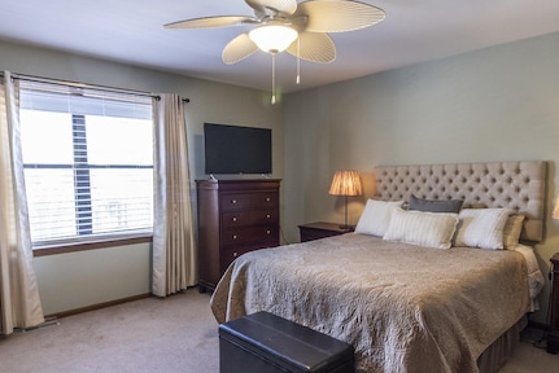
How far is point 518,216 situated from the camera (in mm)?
3411

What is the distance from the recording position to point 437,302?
2.04 metres

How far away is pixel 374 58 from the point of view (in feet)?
13.2

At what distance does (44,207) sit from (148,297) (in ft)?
4.73

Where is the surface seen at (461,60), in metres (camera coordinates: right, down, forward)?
(1.75, -1.20, 3.91)

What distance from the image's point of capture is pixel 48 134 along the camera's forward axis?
12.2ft

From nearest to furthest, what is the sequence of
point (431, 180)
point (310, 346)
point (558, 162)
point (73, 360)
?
point (310, 346)
point (73, 360)
point (558, 162)
point (431, 180)

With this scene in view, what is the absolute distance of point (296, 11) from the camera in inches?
86.8

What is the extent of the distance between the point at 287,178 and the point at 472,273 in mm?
3531

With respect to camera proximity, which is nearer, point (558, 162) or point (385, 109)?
point (558, 162)

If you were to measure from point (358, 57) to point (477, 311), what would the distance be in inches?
104

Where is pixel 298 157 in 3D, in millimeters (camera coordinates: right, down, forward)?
(272, -394, 5583)

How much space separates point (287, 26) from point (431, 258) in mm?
1915

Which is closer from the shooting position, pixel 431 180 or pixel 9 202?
pixel 9 202

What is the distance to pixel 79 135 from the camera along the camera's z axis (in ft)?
12.9

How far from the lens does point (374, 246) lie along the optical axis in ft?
11.0

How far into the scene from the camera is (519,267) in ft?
9.76

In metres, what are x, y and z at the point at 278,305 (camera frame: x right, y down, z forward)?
(-0.01, 0.81, 2.60)

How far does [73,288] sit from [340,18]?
346 cm

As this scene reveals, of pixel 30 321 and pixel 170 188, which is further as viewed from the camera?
pixel 170 188

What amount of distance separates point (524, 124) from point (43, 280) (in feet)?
15.2

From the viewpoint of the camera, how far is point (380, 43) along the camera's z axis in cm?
355

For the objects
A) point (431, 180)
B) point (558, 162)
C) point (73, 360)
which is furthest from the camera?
point (431, 180)
